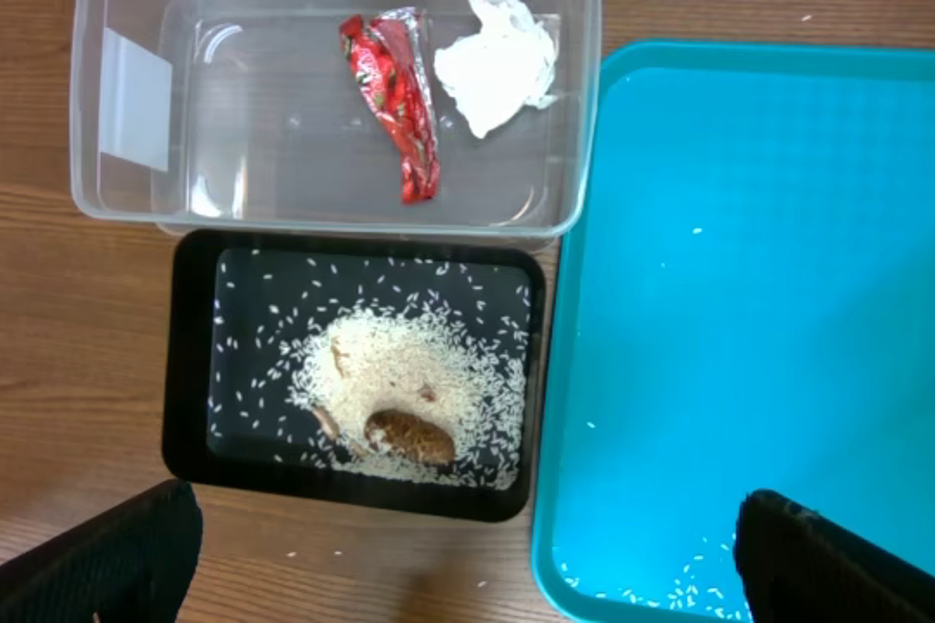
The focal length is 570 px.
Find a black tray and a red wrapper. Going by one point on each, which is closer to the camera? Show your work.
Black tray: pixel (251, 461), depth ≈ 43.9 cm
Red wrapper: pixel (383, 44), depth ≈ 39.0 cm
Comparison: 39.0 < 43.9
Answer: red wrapper
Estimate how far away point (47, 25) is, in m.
0.458
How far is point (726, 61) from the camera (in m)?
0.384
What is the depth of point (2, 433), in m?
0.471
